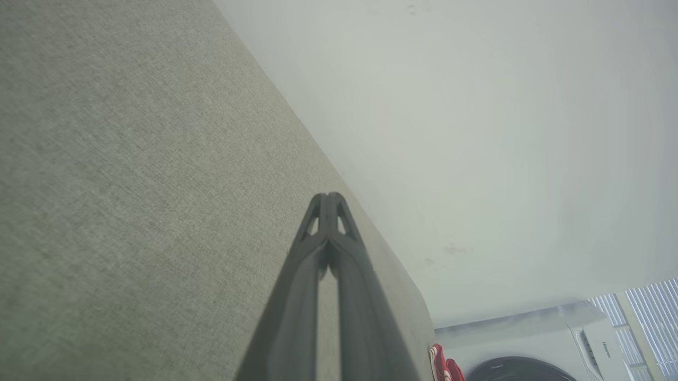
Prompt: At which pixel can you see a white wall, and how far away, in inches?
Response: 476,132, 25.2 inches

